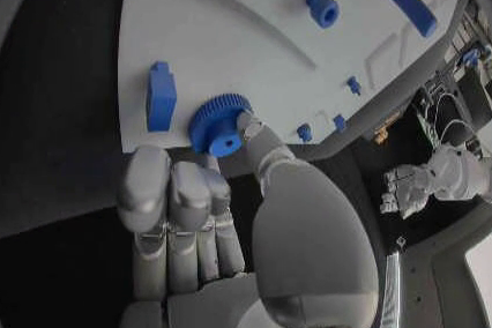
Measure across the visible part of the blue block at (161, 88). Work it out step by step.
Physical size ≈ 3.2 cm
Edges: (161, 61), (161, 132)
Size in pixels = 132 - 61 = 71 px
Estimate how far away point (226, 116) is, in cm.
11.6
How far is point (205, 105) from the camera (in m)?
0.110
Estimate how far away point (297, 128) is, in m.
0.226
